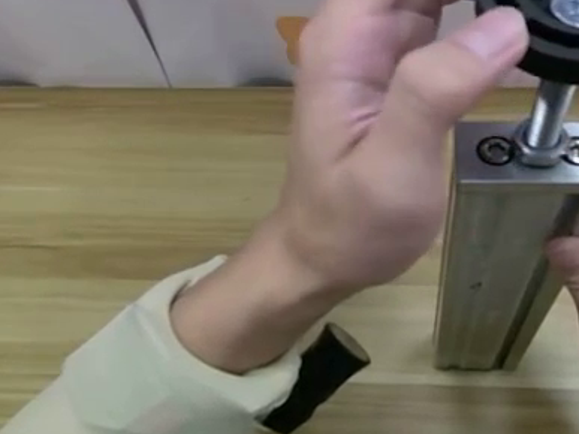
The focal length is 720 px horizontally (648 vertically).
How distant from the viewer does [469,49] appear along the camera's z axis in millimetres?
164

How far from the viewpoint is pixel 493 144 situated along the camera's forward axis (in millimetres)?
257

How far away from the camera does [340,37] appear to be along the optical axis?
0.19 meters

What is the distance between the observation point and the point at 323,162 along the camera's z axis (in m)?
0.19

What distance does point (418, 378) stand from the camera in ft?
1.74

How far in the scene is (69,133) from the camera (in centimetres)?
68.3

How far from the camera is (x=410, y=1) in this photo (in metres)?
0.20

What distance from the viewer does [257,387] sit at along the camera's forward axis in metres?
0.25

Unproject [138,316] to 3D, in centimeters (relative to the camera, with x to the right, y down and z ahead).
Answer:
(-4.9, 3.6, 25.1)

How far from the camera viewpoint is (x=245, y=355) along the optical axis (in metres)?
0.25

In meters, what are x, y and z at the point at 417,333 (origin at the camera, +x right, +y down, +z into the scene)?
(0.098, 0.098, 0.556)
